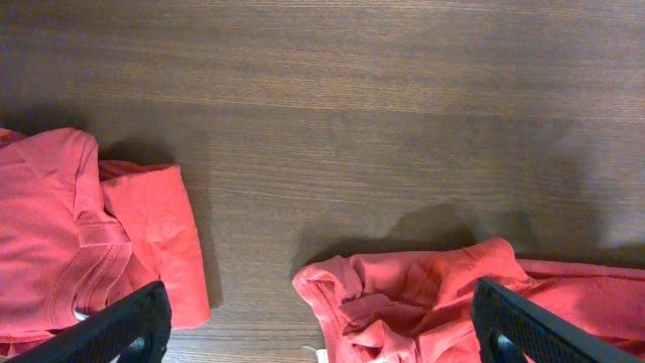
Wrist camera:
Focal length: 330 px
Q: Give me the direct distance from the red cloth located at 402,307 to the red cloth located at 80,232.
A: I get 0.328 metres.
